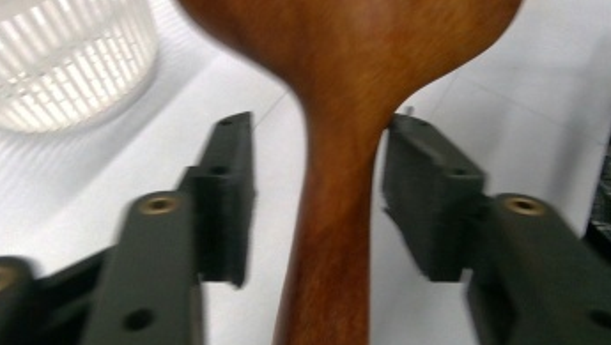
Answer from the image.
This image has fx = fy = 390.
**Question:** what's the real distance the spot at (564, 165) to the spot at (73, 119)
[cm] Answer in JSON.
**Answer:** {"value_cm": 30.6}

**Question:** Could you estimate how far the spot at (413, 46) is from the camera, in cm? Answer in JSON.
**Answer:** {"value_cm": 9.6}

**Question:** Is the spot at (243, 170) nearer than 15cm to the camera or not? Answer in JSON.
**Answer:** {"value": true}

